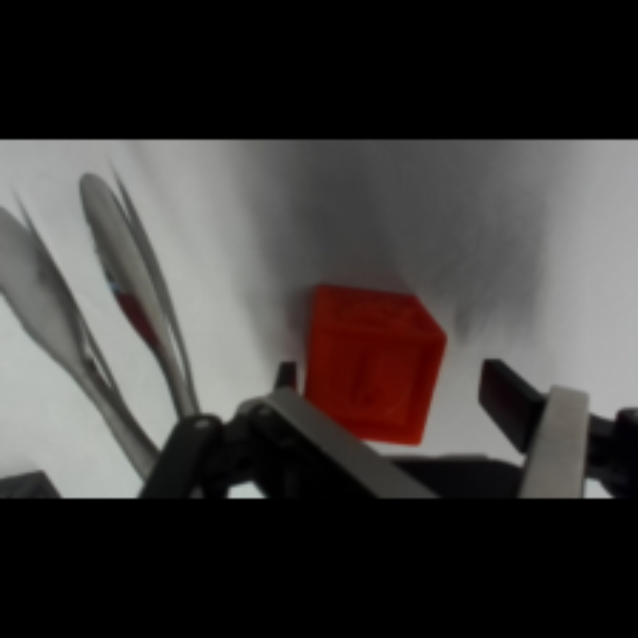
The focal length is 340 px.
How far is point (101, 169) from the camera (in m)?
0.157
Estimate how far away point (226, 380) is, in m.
0.195
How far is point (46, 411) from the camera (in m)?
0.206
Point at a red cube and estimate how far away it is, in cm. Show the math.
Location: (374, 363)
Edge pixels: (313, 358), (437, 374)
Size in pixels = sqrt((437 - 313)**2 + (374 - 358)**2) = 125 px
Physical size ~ 5.0 cm
Depth = focal length * physical size / size in pixels = 340 * 5.0 / 125 = 13.6 cm
